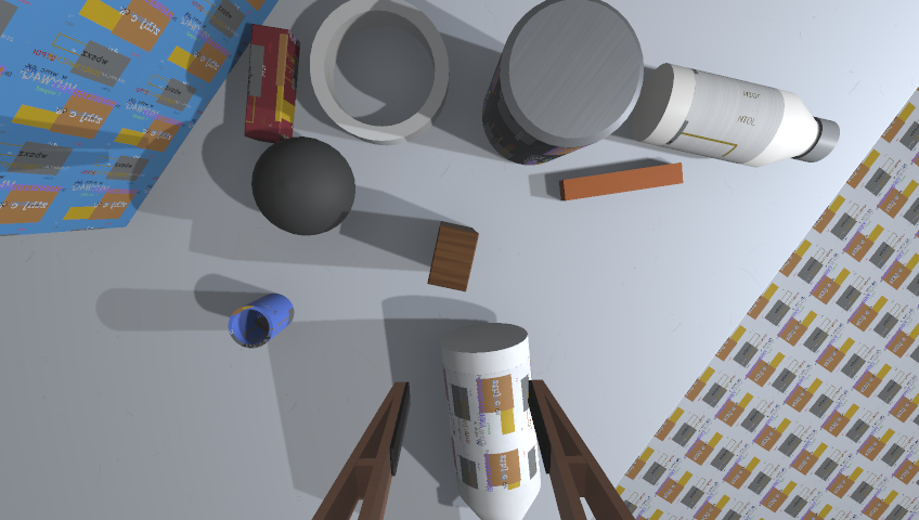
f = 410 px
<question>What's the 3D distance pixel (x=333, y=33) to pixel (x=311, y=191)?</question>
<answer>11.4 centimetres</answer>
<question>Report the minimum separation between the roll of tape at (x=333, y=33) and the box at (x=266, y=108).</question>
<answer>1.6 centimetres</answer>
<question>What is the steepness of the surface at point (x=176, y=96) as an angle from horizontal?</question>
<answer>90 deg</answer>
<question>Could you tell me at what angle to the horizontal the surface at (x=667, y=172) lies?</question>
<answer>0 deg</answer>
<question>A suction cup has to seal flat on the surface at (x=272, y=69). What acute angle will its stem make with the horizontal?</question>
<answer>90 deg</answer>
